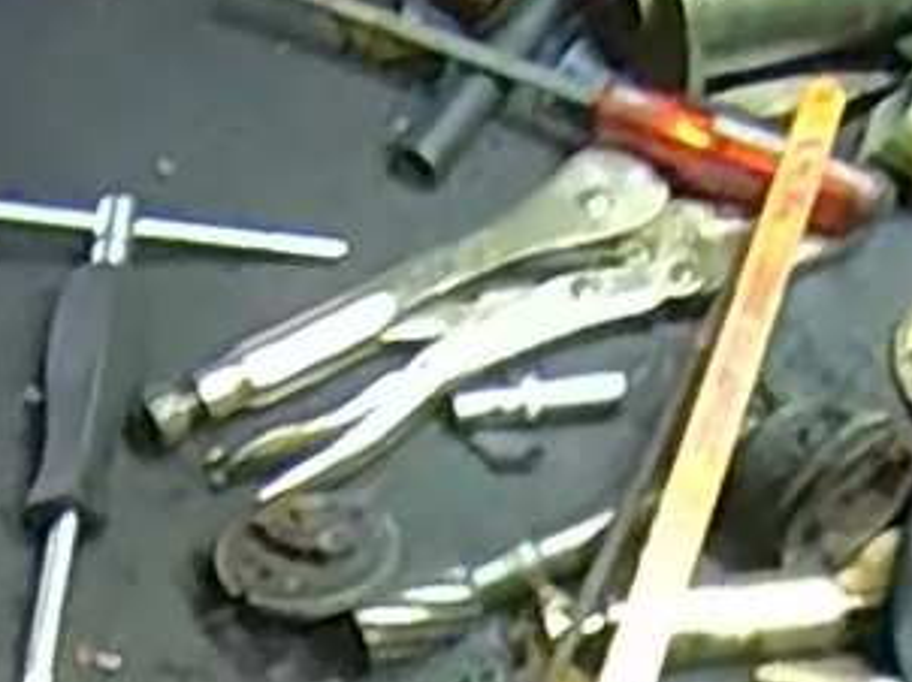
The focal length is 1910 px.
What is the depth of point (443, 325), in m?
0.566
